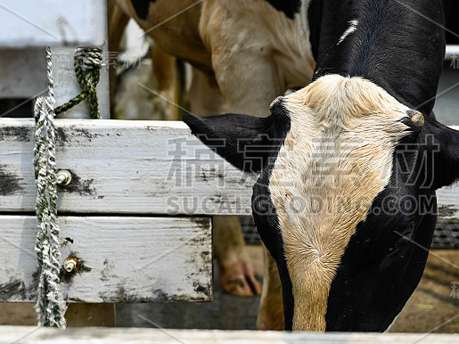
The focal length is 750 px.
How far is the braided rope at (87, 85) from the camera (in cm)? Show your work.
Opposite edges: (96, 48), (91, 118)
Physical size ≈ 22.3 cm
Size in pixels = √((96 - 91)² + (118 - 48)²) = 70 px
Depth = focal length · physical size / size in pixels = 750 · 22.3 / 70 = 238.9 cm
